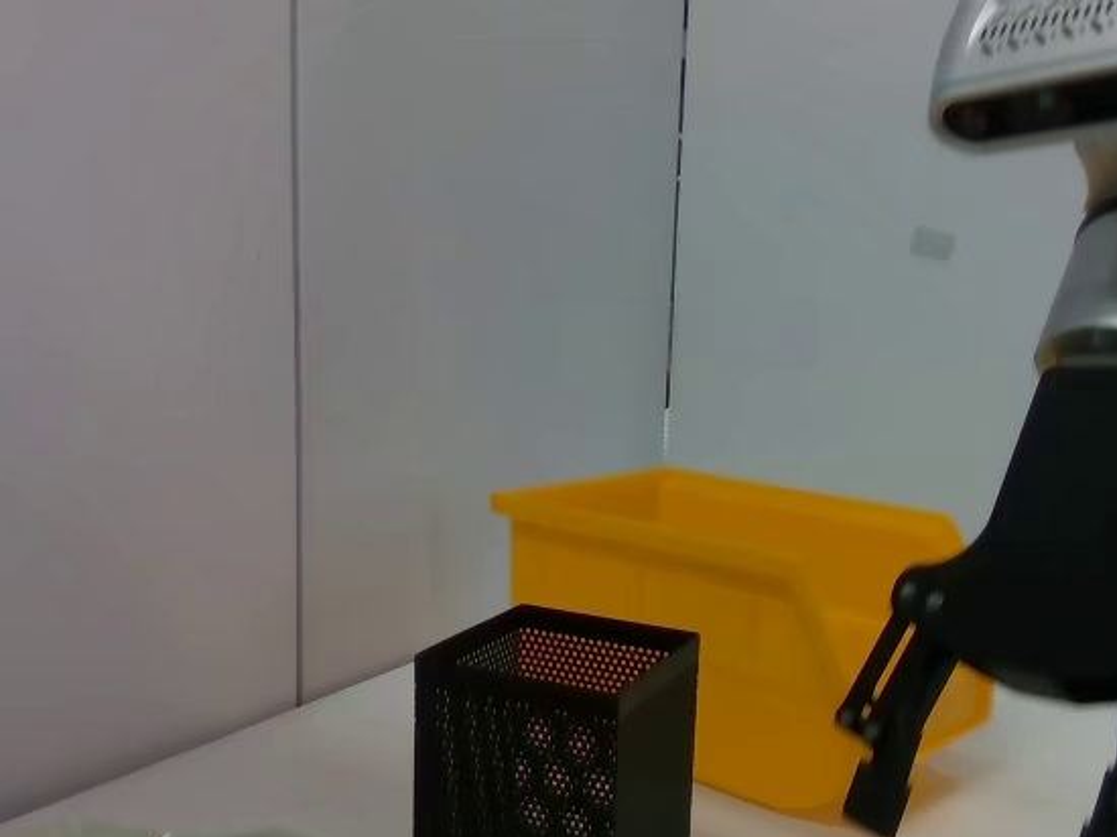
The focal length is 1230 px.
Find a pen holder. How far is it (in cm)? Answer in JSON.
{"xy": [553, 793], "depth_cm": 38.0}
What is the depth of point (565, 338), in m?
0.829
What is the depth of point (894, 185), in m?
0.881
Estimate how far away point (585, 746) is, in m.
0.373
